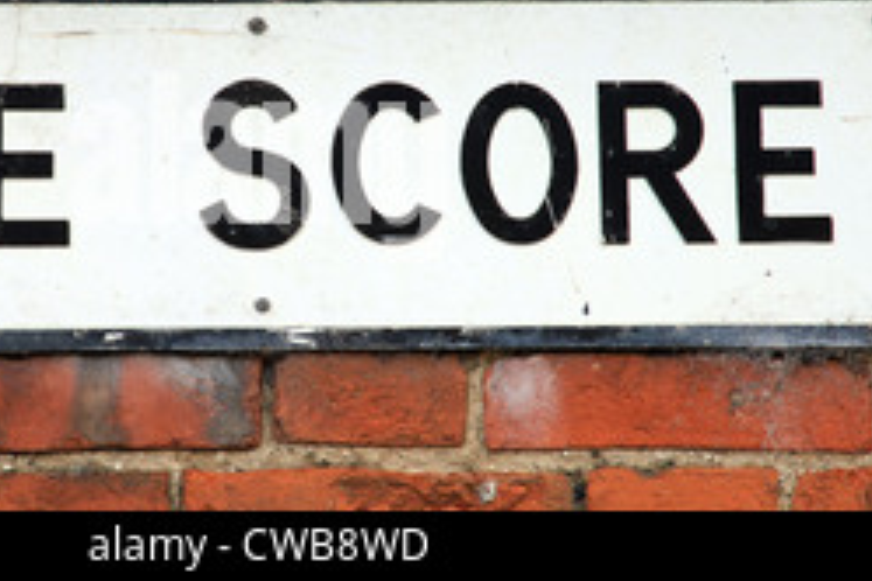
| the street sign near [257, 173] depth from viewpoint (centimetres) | 117.6 |
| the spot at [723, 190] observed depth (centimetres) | 117.3 |
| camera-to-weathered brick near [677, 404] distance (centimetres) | 118.4 |
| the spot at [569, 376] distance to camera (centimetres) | 118.6 |
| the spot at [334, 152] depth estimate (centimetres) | 117.8 |
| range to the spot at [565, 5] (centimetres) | 118.9 |
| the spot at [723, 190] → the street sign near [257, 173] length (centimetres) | 25.5 |
